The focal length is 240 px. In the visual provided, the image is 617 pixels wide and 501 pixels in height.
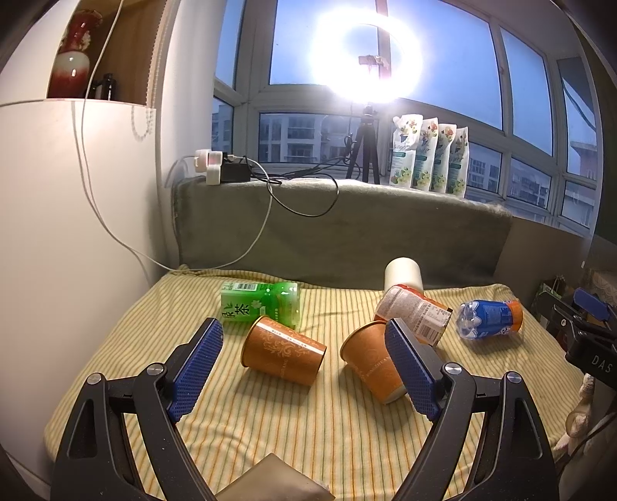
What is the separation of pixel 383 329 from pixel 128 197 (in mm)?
506

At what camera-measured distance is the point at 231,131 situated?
1.031m

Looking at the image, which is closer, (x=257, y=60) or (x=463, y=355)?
(x=463, y=355)

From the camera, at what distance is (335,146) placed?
1.156m

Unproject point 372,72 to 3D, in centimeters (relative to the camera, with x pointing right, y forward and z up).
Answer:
(18.3, 47.9, 49.8)

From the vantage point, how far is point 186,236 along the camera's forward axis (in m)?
0.500

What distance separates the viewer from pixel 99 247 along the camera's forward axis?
304 mm

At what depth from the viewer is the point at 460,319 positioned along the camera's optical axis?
32.2 centimetres

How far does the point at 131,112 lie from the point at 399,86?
126.4cm

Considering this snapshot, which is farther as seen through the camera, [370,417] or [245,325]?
[245,325]

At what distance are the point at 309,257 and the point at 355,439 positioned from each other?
363 millimetres

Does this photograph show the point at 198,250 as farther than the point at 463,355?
Yes

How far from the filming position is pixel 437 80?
926 millimetres

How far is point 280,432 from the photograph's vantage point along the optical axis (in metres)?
0.192

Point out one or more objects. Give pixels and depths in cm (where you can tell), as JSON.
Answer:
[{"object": "white cabinet", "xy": [58, 231]}, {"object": "green tea bottle", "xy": [260, 305], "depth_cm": 33.0}, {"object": "grey padded ledge", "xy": [347, 231], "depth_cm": 47.7}]

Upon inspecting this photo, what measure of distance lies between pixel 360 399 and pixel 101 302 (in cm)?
44.4

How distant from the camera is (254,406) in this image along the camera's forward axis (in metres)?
0.220

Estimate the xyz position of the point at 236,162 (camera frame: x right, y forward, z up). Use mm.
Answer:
(-153, 494, 214)
